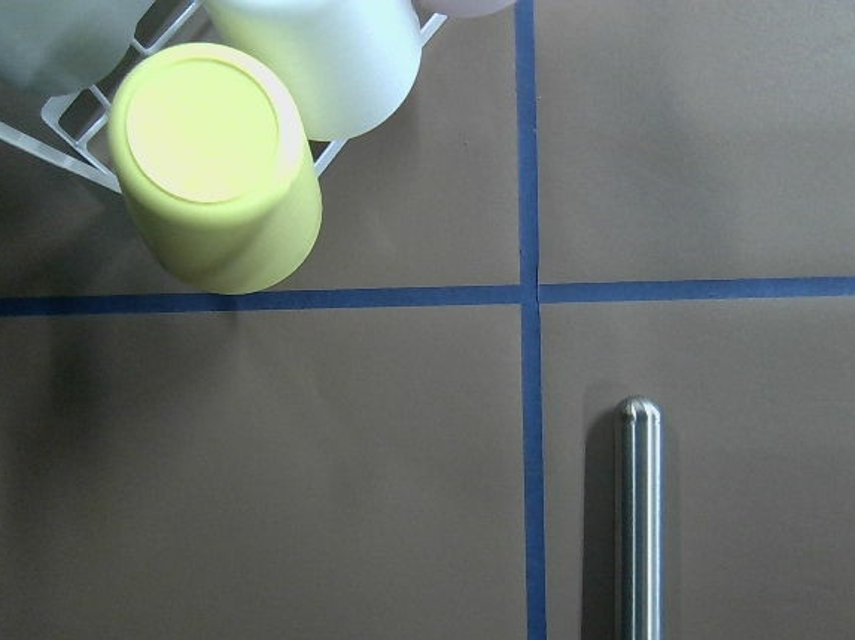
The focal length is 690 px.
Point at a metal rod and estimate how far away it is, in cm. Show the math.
Pixel: (638, 416)
Endpoints: (618, 556), (662, 555)
Span in the image = √((662 − 618)² + (556 − 555)²) = 44 px
Actual span ≈ 2.1 cm
Depth = focal length × actual span ÷ span in the image = 690 × 2.1 ÷ 44 = 32.9 cm
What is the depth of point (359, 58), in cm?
23.6
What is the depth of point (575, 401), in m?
0.354
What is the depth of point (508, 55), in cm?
35.3
